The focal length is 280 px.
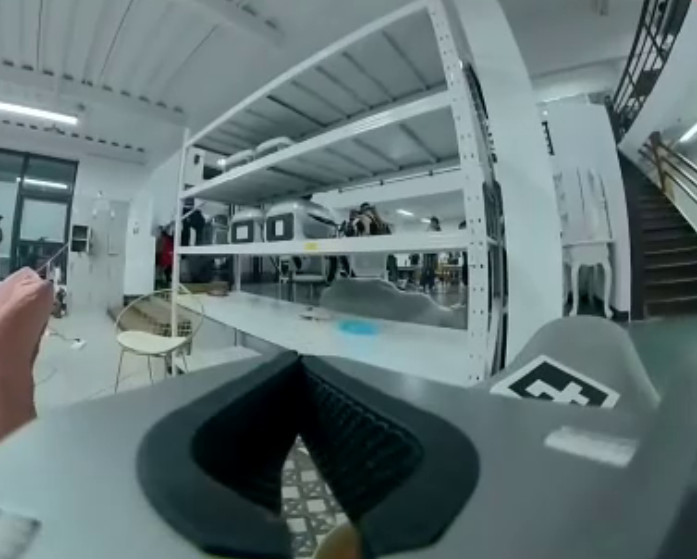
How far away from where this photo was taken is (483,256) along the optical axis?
73.6 centimetres

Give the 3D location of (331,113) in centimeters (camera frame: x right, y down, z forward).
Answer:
(-6.7, -95.4, 144.3)

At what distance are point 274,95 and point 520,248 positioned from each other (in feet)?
4.486

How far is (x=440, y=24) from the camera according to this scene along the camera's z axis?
2.178 ft

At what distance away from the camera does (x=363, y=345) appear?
3.695ft

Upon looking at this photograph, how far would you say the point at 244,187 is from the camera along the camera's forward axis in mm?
1554

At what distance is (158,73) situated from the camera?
1.813 metres

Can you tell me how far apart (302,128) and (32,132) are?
4183 mm

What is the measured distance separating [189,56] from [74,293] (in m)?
3.633

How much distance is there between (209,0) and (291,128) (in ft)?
3.594

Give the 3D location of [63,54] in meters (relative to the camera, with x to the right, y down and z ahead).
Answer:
(-2.500, -1.897, 1.125)

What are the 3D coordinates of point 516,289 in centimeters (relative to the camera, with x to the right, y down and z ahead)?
(72.4, 6.8, 118.7)

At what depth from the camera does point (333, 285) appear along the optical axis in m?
1.844

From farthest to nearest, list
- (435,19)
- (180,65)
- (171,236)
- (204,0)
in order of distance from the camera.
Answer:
(171,236) > (180,65) > (204,0) > (435,19)

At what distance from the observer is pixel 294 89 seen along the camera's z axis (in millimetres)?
1156

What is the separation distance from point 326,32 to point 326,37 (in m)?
0.065

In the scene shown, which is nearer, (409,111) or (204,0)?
(409,111)

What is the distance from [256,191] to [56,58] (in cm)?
250.2

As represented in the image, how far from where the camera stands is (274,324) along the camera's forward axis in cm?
135.2

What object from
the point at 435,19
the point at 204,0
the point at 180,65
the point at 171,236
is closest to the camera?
the point at 435,19

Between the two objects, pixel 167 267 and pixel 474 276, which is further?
pixel 167 267

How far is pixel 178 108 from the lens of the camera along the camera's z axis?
2.519 m

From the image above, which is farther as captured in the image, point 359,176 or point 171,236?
point 171,236
